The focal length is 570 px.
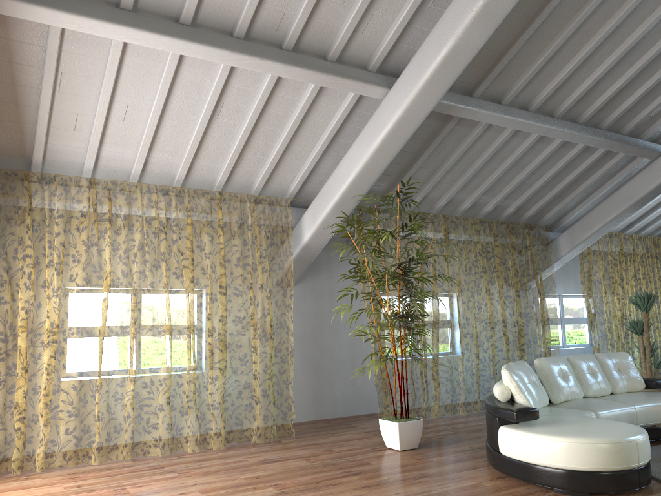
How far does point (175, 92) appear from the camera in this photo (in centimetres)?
490

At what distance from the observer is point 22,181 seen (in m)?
12.5

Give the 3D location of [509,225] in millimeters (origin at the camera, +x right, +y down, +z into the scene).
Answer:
(3963, -507, 12666)

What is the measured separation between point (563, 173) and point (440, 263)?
14.8ft

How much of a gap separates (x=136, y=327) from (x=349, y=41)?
7406 mm

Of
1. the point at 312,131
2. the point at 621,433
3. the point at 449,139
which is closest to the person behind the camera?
the point at 621,433

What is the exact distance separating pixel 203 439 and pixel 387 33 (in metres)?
8.62

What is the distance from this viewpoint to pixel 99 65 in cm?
449

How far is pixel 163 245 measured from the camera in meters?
12.2

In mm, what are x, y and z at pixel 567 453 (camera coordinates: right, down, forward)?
(1567, 1354, 3782)

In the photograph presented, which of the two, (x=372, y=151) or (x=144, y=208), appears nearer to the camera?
(x=372, y=151)

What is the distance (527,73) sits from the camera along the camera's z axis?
18.9ft

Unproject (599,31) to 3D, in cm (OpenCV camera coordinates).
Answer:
(262, -210, 557)

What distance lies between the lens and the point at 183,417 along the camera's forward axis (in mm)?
11294

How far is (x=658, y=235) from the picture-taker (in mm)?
10386

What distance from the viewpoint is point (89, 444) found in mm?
11440

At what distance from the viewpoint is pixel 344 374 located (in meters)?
7.43

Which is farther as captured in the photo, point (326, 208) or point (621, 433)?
point (326, 208)

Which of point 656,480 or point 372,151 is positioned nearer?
point 656,480

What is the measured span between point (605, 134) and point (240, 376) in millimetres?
7793

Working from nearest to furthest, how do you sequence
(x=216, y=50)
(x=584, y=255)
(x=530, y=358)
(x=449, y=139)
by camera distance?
(x=216, y=50) → (x=449, y=139) → (x=530, y=358) → (x=584, y=255)

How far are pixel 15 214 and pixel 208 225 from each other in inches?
162

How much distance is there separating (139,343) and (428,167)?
7767 mm
